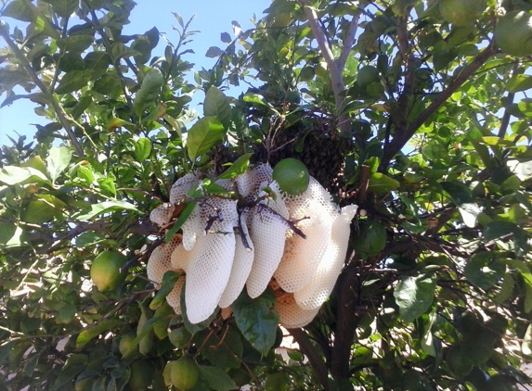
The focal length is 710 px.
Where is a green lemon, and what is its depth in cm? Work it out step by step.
Pixel: (108, 271)
Edges: (100, 291), (114, 251)
Span in the image = √((114 - 100)² + (291 - 251)²) = 42 px
Physical span ≈ 6.9 cm
Depth = focal length × physical span / span in the image = 710 × 6.9 / 42 = 116.6 cm
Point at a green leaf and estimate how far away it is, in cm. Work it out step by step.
Pixel: (257, 320)
Edges: (244, 289), (266, 353)
Span in the image = √((266 - 244)² + (353 - 289)²) = 68 px
Physical span ≈ 9.9 cm
Depth = focal length × physical span / span in the image = 710 × 9.9 / 68 = 103.4 cm
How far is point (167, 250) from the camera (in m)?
1.141
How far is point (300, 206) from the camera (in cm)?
112.4
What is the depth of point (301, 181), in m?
1.077
